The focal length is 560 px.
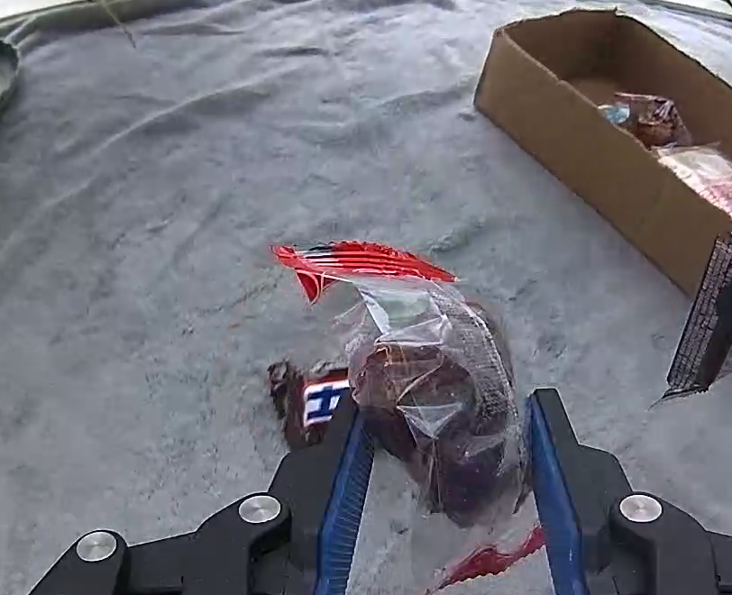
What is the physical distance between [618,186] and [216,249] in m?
0.226

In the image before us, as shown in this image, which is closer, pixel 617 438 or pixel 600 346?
pixel 617 438

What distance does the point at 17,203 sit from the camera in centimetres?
26.9

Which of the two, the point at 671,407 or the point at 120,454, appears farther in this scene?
the point at 671,407

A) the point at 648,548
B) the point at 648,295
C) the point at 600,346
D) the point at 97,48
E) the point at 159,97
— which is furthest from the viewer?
the point at 97,48

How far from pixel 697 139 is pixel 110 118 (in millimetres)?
440

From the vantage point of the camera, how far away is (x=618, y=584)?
0.063m

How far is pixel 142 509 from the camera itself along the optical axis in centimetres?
19.2

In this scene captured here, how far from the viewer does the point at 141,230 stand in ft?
0.886

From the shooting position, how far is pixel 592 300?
0.279 meters

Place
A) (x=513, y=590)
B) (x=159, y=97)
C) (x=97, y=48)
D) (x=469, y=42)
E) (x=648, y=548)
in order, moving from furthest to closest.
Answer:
(x=469, y=42) > (x=97, y=48) > (x=159, y=97) > (x=513, y=590) > (x=648, y=548)

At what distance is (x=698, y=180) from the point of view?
0.282 metres

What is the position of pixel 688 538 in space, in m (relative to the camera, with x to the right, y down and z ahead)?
(0.043, 0.035, 0.063)

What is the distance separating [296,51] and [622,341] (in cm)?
30.2

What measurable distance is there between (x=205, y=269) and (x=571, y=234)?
0.665ft

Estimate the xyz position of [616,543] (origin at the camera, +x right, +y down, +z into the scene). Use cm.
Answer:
(3.5, 3.6, 6.9)

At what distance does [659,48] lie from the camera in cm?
37.7

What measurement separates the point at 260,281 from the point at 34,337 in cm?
11.4

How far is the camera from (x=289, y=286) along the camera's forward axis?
10.30 inches

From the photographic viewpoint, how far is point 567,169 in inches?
12.74

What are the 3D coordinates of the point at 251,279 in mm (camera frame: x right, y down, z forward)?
(-55, -8, 261)

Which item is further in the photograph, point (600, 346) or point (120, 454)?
point (600, 346)

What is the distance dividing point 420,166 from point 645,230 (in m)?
0.140
